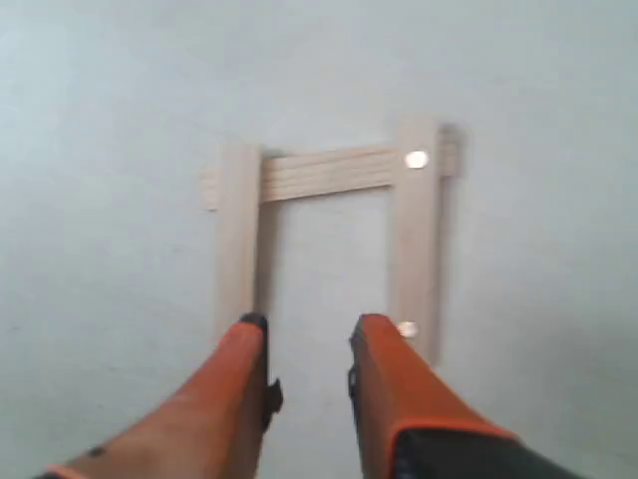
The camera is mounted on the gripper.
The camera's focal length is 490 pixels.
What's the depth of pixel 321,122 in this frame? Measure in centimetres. 20.1 cm or so.
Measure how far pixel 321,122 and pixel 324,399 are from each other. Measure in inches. Best guess: 4.8 in.
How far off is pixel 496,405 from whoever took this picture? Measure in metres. Around 0.219 m.
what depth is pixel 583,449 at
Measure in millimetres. Pixel 583,449 sits about 221 mm away.
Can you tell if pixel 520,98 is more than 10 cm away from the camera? yep
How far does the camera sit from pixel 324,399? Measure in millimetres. The depth is 220 mm.
